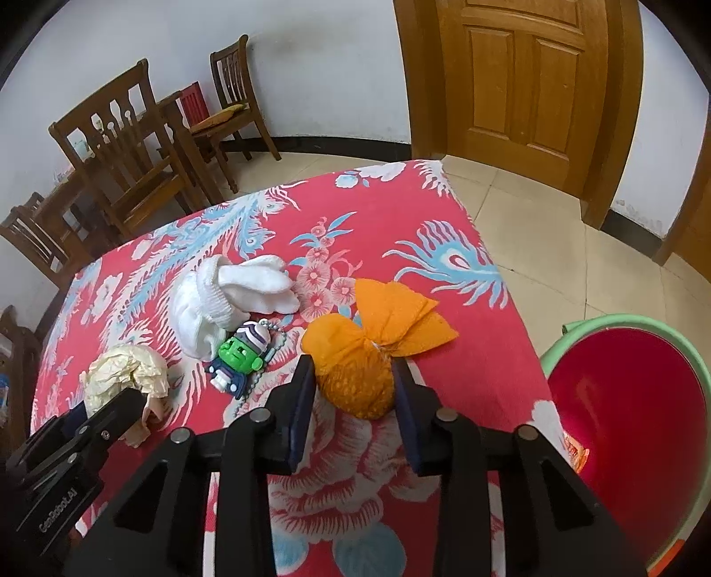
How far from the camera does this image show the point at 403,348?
12.2 cm

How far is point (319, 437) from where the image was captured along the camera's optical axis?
4.64 inches

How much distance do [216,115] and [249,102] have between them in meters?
0.23

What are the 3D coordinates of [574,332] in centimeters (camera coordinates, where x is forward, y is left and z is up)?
(15.2, -16.5, -2.9)

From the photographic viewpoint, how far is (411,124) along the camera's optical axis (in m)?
1.06

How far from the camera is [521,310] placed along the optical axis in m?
0.72

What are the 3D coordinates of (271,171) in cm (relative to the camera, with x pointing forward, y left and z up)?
(152.8, 50.8, 76.5)

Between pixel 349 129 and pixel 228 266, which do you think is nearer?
pixel 228 266

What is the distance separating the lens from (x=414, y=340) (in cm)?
12.4

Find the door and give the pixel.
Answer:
(525, 85)

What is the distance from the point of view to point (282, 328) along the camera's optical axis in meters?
0.16

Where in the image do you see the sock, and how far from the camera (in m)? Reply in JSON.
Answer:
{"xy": [231, 298], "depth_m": 0.140}

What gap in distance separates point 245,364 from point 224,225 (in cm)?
16.9

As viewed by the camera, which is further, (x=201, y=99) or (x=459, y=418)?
(x=201, y=99)

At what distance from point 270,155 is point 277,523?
202.5 centimetres

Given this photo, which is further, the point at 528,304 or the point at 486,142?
the point at 486,142

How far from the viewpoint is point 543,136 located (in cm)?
87.4

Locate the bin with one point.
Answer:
(631, 399)

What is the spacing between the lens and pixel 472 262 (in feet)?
0.54

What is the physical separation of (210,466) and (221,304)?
0.299 feet
